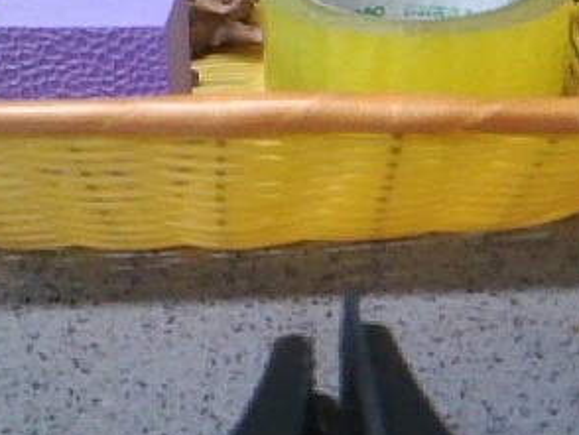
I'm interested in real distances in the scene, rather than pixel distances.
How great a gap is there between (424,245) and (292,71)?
74 millimetres

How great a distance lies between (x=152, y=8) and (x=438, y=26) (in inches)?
3.54

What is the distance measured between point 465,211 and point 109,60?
0.117m

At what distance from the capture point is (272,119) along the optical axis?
240 millimetres

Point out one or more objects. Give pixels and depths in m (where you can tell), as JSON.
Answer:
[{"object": "purple sponge block", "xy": [75, 28], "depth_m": 0.290}, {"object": "yellow basket", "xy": [262, 166], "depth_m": 0.258}, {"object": "yellow tape roll", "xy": [420, 16]}]

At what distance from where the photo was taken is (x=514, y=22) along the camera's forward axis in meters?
0.302

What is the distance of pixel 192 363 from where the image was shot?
261 mm

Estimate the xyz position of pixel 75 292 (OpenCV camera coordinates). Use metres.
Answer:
(-0.063, 0.022, 0.293)

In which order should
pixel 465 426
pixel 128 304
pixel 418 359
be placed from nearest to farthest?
pixel 465 426 < pixel 418 359 < pixel 128 304

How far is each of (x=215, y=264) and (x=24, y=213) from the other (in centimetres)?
5.8

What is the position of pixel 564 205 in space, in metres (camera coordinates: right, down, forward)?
(0.080, -0.003, 0.281)

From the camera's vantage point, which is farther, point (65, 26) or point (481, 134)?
point (65, 26)

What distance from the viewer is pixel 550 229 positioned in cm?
30.1

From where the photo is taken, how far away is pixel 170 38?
0.982 feet

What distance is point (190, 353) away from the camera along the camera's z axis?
264 mm

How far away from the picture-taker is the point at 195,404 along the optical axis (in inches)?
9.68

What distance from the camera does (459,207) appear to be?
0.278 metres

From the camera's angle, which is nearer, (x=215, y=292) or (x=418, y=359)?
(x=418, y=359)
